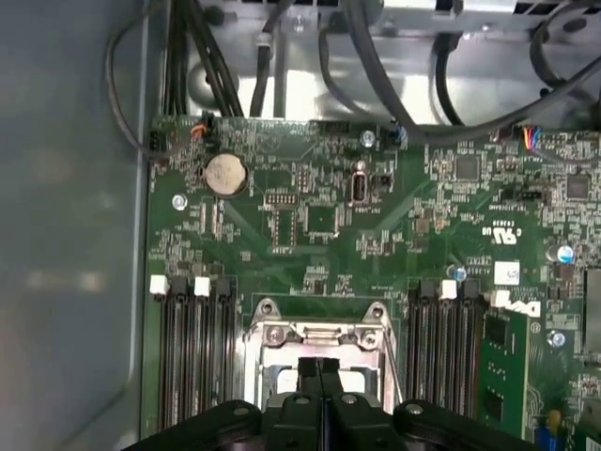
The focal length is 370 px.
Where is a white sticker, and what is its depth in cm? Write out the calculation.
Pixel: (505, 270)
Edge pixels: (494, 273), (519, 273)
Size in pixels = 519 − 494 = 25 px
Real size ≈ 1.3 cm
Distance = focal length × real size ÷ size in pixels = 370 × 1.3 ÷ 25 = 19.2 cm
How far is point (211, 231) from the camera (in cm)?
18.9
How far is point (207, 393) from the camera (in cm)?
18.7
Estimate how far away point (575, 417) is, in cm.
17.9
